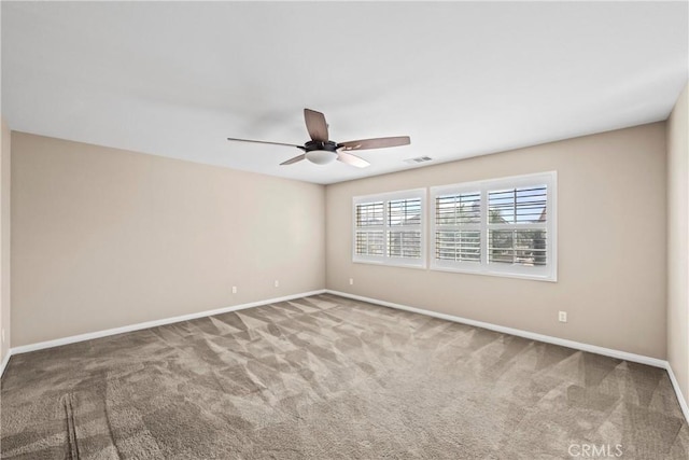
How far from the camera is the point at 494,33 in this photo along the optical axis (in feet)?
5.81

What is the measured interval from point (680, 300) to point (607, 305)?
0.91 m

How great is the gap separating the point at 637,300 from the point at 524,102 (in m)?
2.46

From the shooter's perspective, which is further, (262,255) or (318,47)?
(262,255)

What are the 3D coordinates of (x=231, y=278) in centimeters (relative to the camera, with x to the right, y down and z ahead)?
(-197, 85, 530)

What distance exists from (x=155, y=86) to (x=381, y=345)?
346cm

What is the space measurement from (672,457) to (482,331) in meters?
2.33

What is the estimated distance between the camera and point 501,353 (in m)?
3.42

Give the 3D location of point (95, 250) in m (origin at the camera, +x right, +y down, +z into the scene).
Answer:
(-3.26, 0.27, 3.96)

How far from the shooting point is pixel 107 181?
4.06 meters

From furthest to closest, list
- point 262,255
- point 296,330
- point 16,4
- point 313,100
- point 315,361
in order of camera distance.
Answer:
1. point 262,255
2. point 296,330
3. point 315,361
4. point 313,100
5. point 16,4

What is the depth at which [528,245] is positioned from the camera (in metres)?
4.00

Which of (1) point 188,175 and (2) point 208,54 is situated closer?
(2) point 208,54

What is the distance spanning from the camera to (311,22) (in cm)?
166

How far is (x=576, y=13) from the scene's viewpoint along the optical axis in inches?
62.9

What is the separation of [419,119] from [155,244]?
405 cm

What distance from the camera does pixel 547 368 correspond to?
9.97 ft

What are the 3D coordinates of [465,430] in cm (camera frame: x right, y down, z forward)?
(85, 140, 211)

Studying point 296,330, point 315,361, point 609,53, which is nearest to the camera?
point 609,53

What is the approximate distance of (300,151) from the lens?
13.9 ft

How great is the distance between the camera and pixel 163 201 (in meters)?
4.54

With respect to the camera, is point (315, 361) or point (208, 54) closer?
point (208, 54)

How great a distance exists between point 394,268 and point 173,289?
12.0 feet
